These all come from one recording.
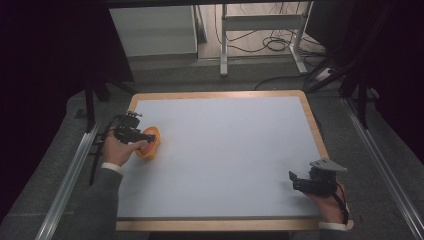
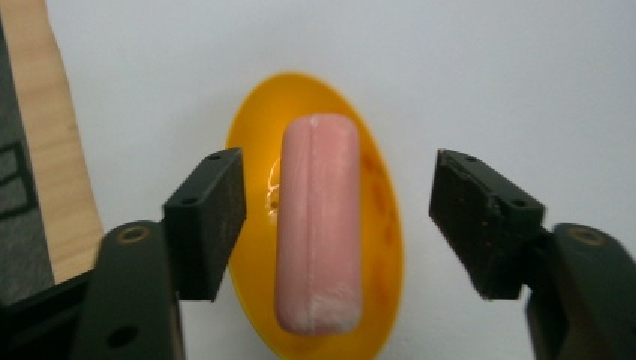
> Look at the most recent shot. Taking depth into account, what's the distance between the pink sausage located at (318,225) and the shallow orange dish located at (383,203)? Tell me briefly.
Estimated: 4.6 cm.
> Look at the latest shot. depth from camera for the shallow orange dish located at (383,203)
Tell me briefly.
The camera is 14.2 cm from the shallow orange dish located at (383,203).
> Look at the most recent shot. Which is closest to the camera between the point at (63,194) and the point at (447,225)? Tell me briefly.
Pretty sure it's the point at (447,225).
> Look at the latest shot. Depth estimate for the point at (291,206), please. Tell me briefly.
That's 11.0 cm.
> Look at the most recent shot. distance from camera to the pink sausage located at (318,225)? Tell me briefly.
10.6 cm, roughly.
